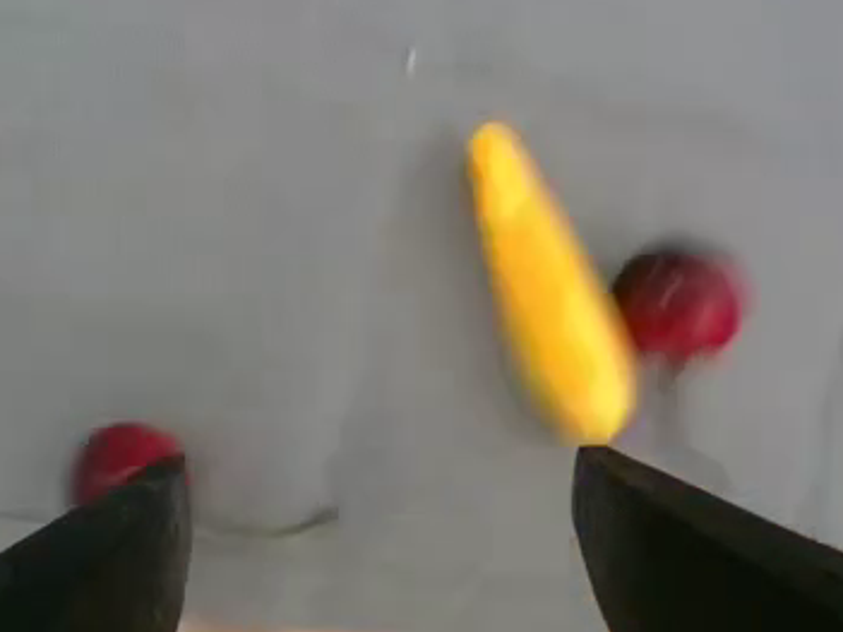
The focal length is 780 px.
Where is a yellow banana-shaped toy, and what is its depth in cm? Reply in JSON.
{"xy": [565, 328], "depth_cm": 14.9}
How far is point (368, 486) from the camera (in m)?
0.153
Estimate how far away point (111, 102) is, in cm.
14.6
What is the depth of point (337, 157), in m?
0.152
